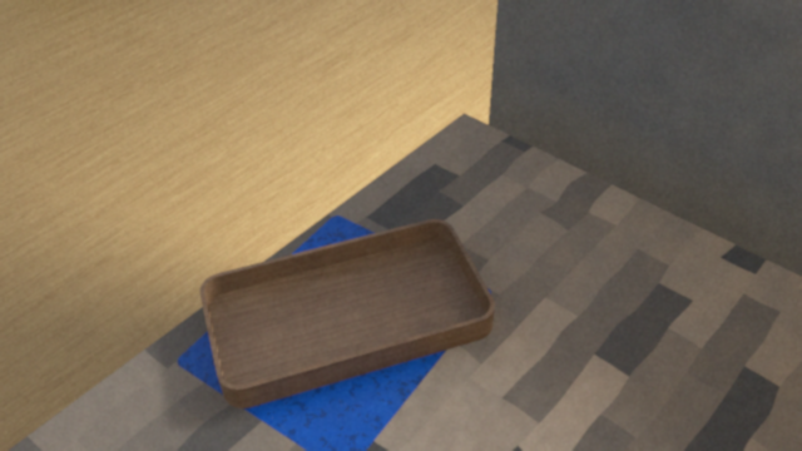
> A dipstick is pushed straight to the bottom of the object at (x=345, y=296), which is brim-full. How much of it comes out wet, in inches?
1.3
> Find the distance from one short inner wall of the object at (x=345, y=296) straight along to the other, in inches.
12.5
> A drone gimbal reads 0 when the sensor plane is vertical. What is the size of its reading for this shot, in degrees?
44
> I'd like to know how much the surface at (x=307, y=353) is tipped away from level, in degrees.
0
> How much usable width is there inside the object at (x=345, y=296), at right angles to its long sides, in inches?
6.6
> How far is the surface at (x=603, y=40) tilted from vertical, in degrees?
0
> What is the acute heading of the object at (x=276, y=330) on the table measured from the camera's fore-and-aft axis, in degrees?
72
